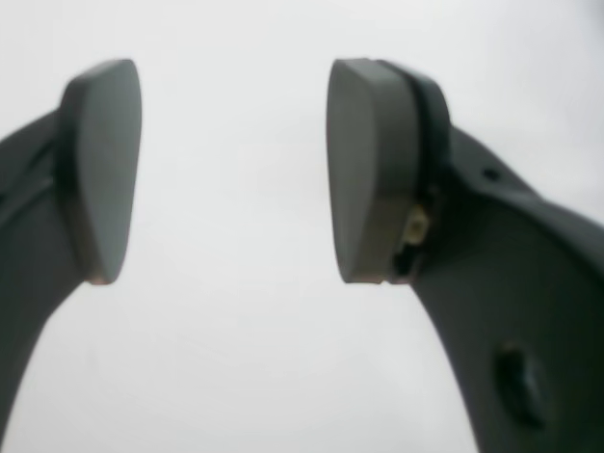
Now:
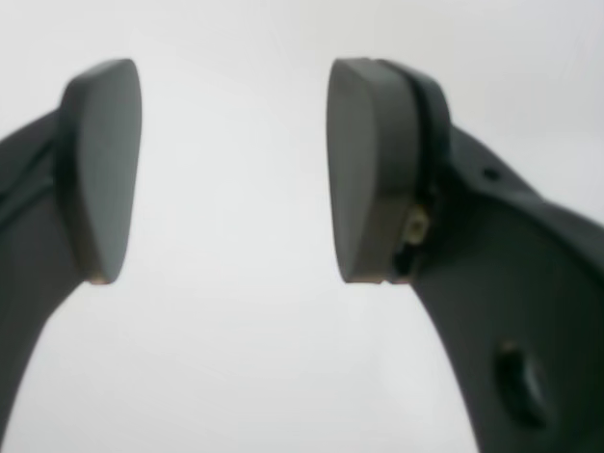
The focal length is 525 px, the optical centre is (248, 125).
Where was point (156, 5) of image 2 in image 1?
[177, 69]
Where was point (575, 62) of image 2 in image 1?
[567, 128]
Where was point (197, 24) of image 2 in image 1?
[214, 88]
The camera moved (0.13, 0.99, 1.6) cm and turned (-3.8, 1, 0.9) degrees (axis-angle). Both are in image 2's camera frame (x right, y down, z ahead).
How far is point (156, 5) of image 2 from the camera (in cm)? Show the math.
Match in image 1: (177, 69)
Lens distortion: small
Corrected for the turn = (177, 69) rotated by (3.8, -1, -0.9) degrees = (166, 35)
Shift in y = 35 − 5 = 30 px
Pixels from centre = 35 − 125 = -90 px
Depth = (focal length × move down − pixels from centre × move ahead) / shift = (525 × 0.99 − (-90) × 1.6) / 30 = (519.75 − (-144)) / 30 = 663.75 / 30 = 22.1 cm
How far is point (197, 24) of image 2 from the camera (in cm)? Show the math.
Match in image 1: (214, 88)
Lens distortion: small
Corrected for the turn = (214, 88) rotated by (3.8, -1, -0.9) degrees = (204, 53)
Shift in y = 53 − 24 = 29 px
Pixels from centre = 53 − 125 = -72 px
Depth = (focal length × move down − pixels from centre × move ahead) / shift = (525 × 0.99 − (-72) × 1.6) / 29 = (519.75 − (-115.2)) / 29 = 634.95 / 29 = 21.9 cm
